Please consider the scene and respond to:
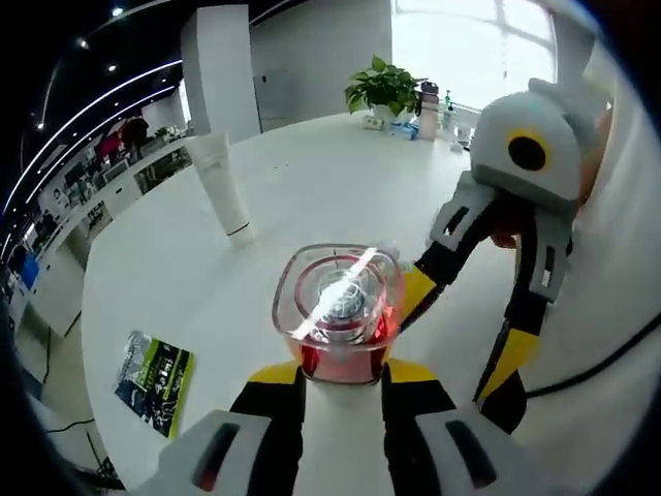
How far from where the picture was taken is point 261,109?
2.679m

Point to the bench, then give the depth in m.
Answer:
(186, 279), 0.284 m

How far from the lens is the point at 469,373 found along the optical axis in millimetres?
179

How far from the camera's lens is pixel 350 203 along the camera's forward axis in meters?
0.401

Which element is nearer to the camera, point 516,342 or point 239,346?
point 516,342

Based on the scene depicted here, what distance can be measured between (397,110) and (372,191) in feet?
2.018

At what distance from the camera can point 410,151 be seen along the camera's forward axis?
2.091ft

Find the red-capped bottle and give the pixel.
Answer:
(339, 311)

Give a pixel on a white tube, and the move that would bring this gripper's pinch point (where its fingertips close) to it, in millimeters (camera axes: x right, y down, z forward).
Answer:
(221, 186), offset (-158, -152, 126)

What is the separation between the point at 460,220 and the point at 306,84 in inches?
123.66

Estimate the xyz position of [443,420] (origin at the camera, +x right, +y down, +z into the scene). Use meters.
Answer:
(0.031, 0.048, 0.048)

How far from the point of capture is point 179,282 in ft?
0.916

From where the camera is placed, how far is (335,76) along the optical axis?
1.954 m

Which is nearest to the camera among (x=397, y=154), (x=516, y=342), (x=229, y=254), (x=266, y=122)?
(x=516, y=342)

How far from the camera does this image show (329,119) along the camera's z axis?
1.109 metres

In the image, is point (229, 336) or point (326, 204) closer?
point (229, 336)

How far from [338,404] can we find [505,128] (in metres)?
0.240

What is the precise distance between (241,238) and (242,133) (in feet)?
8.687

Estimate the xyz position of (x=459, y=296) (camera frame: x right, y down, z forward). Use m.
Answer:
(0.151, 0.043, 0.248)

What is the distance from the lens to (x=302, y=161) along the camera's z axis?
0.579 metres
